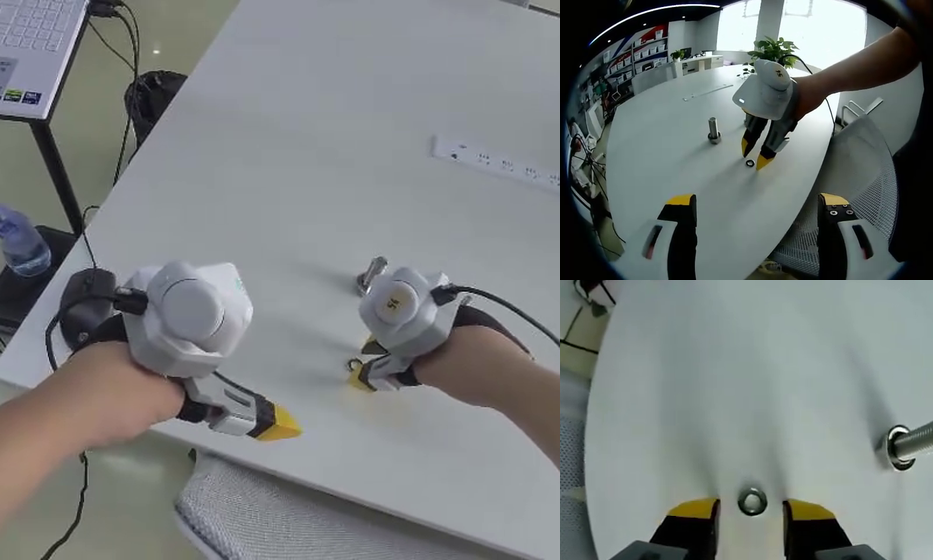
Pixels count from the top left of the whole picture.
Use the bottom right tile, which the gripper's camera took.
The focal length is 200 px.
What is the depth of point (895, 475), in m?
0.121
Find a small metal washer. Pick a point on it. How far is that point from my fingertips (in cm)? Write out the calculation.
Where the fingertips would meet: at (749, 505), depth ≈ 12.5 cm
Small metal washer: at (753, 502), depth ≈ 12.2 cm
Forward = object depth - fingertip depth = 12.2 - 12.5 = -0.3 cm
Right of the fingertips ≈ 0.2 cm
Down from the fingertips ≈ -0.3 cm
Straight-line distance = sqrt(forward^2 + right^2 + down^2) = sqrt((-0.3)^2 + 0.2^2 + (-0.3)^2) = 0.5 cm
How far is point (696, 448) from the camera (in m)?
0.136
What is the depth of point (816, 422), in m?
0.139
